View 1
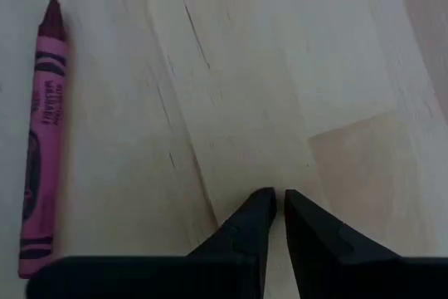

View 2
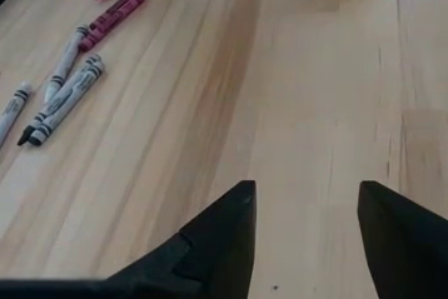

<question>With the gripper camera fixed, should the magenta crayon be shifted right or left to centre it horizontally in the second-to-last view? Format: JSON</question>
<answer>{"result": "right"}</answer>
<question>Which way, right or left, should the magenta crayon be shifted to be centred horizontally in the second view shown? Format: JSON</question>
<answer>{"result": "right"}</answer>
